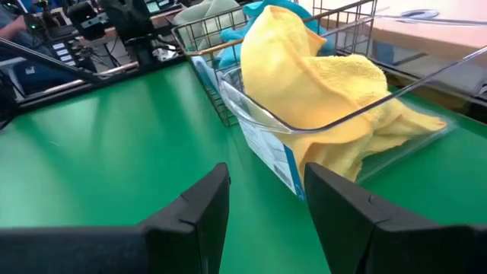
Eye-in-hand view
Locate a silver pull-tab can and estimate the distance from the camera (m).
silver pull-tab can not found

